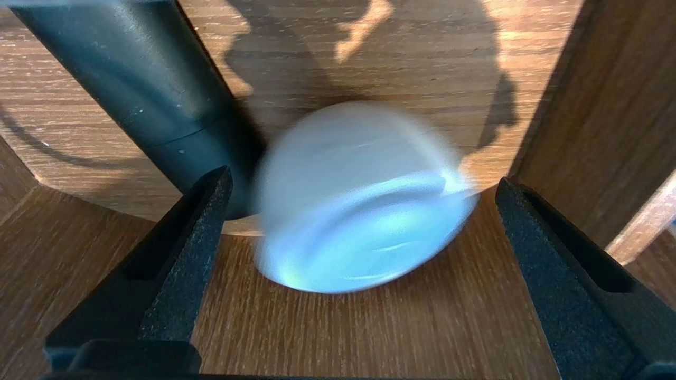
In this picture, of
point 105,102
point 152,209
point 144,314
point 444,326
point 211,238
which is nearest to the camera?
point 144,314

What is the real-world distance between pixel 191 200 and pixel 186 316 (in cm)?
3.2

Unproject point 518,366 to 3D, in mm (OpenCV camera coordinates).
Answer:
(67, 65, 126)

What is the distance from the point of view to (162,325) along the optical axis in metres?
0.07

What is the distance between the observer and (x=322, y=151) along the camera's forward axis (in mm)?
107

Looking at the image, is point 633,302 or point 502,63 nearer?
point 633,302

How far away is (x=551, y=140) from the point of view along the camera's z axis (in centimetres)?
14.7

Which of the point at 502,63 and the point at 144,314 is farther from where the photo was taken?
the point at 502,63

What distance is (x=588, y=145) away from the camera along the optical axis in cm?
12.6

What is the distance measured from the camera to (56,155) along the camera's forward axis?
164 millimetres

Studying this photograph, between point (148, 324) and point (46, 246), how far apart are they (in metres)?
0.14

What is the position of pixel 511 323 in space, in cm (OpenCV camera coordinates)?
(6.9, 5.2, 13.5)

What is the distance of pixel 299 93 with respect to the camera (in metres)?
0.14

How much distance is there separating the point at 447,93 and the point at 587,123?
0.05m

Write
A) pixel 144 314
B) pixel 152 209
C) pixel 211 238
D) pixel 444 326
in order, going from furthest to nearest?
pixel 152 209
pixel 444 326
pixel 211 238
pixel 144 314

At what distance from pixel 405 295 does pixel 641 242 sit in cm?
9.3

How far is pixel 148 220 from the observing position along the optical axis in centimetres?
19.6

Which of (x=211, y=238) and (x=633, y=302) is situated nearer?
(x=633, y=302)

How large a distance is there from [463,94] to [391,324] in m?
0.11

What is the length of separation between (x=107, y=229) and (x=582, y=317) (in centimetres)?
20.9

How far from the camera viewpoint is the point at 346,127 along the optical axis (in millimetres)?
111

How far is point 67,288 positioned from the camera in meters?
0.15

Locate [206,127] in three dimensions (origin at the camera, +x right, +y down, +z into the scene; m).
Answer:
(-0.052, -0.026, 0.134)
